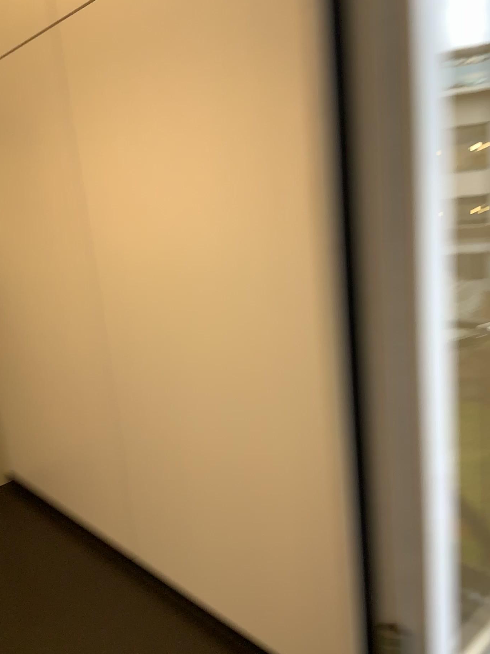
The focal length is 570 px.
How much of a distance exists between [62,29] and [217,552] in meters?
1.88

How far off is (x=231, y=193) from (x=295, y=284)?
1.08 ft

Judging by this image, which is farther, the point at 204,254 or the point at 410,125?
the point at 204,254

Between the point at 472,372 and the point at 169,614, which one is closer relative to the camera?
the point at 472,372

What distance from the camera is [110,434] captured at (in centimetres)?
238

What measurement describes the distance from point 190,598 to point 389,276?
205 cm

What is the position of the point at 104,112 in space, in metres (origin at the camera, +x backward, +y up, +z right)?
(-1.89, 0.71, -0.46)

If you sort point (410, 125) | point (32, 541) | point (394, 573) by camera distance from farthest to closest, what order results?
point (32, 541) → point (394, 573) → point (410, 125)

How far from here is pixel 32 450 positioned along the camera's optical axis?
3.12m

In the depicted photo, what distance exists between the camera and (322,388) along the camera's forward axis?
1428 mm

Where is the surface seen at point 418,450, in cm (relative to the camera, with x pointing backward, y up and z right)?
(-44, -10, 13)

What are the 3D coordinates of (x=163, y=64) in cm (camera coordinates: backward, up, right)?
(-162, 75, -23)

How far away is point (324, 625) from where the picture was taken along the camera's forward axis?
1645 millimetres

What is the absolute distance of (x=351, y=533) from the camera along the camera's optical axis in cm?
142

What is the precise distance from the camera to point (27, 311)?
275cm

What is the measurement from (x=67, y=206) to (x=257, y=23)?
45.7 inches

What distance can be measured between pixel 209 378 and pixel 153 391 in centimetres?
35

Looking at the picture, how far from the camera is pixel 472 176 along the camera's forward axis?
1024 mm

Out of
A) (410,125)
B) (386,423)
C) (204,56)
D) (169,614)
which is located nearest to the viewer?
(410,125)

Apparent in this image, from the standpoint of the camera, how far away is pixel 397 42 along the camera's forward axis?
38 cm

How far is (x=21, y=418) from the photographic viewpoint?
3141mm

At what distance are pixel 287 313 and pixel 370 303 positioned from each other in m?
1.03
